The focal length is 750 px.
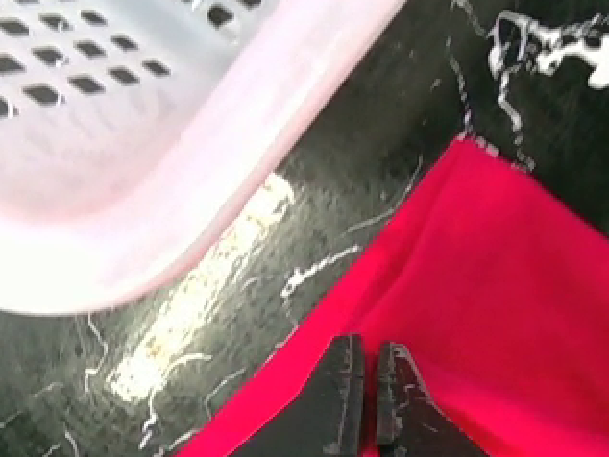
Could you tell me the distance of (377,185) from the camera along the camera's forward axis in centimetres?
21.1

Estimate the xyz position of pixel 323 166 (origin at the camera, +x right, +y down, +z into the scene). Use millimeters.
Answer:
(6, -17, 214)

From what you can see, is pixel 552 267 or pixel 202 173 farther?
pixel 552 267

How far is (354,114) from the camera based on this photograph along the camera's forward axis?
0.210 metres

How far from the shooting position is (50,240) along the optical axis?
0.385 feet

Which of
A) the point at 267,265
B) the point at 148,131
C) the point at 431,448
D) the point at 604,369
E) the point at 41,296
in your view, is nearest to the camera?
the point at 431,448

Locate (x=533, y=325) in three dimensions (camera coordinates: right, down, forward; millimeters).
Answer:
(62, 26, 197)

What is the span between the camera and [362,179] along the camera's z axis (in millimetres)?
212

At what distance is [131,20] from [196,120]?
108 millimetres

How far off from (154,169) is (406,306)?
0.347ft

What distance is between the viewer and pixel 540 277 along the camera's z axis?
197 mm

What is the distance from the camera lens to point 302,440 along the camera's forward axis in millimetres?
94

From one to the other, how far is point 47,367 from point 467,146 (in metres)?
0.148

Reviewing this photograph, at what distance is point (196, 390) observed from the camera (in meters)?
0.233

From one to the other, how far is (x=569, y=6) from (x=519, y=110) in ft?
0.096

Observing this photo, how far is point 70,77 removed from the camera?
171 millimetres

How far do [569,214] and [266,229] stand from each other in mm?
86

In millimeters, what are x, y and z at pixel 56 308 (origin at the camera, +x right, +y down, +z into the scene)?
(-37, 12, 117)

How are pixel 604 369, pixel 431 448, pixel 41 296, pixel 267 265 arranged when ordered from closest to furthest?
pixel 431 448 → pixel 41 296 → pixel 604 369 → pixel 267 265

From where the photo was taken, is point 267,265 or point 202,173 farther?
point 267,265

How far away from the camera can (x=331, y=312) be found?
0.217 metres

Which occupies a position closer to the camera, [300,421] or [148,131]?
[300,421]

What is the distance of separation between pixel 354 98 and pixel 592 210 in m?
0.072
